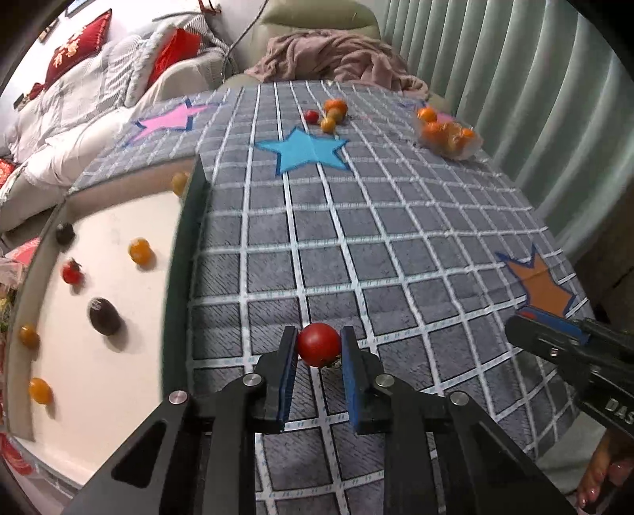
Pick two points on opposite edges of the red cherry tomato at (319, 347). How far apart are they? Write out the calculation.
True size ≈ 2.3 cm
Edge pixels: (319, 322), (319, 368)
Size in pixels = 368 − 322 = 46 px
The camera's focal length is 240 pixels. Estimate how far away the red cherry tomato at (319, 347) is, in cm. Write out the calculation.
Depth = focal length × true size ÷ size in pixels = 240 × 2.3 ÷ 46 = 12.0 cm
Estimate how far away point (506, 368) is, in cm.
14.0
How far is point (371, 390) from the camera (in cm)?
7.7
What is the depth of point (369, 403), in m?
0.072
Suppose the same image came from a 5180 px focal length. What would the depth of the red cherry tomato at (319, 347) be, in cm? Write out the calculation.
Depth = focal length × true size ÷ size in pixels = 5180 × 2.3 ÷ 46 = 259.0 cm
